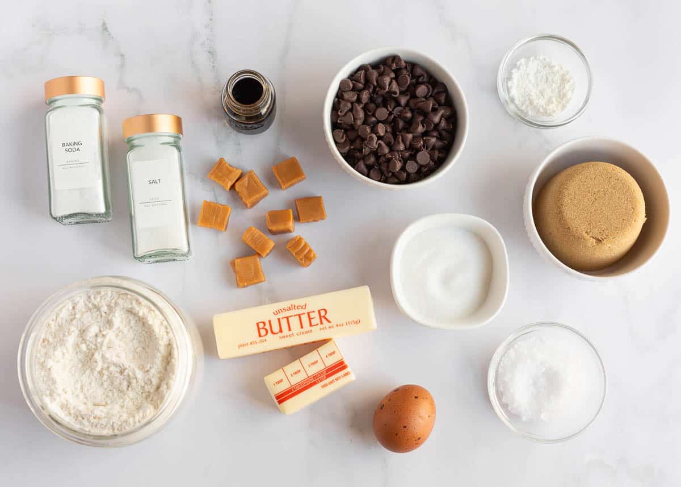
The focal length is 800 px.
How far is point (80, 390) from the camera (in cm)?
57.0
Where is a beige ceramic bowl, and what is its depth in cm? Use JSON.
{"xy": [630, 167], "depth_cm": 62.4}
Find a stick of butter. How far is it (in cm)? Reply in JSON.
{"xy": [293, 323], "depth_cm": 59.7}
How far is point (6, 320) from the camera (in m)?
0.613
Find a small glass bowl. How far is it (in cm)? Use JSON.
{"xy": [177, 387], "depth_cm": 56.7}
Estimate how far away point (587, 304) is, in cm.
64.5
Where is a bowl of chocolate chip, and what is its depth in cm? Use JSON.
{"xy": [395, 118], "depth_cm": 59.9}
